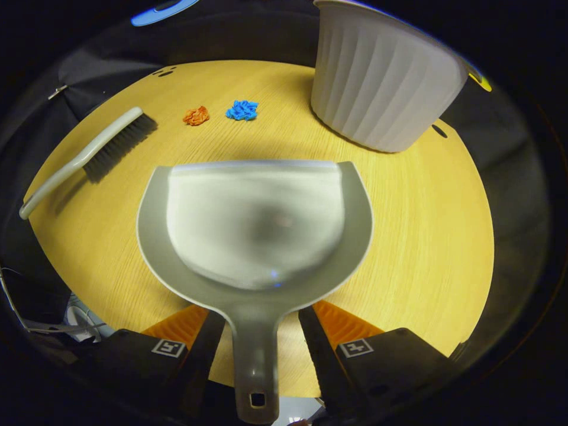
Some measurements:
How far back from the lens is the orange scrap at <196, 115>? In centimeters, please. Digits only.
21.9
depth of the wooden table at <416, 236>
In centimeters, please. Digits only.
19.8
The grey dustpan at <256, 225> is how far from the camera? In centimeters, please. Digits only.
17.0
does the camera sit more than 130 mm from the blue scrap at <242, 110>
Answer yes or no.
yes
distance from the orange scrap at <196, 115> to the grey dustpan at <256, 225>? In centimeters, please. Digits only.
20.6
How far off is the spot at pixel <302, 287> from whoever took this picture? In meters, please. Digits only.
0.139
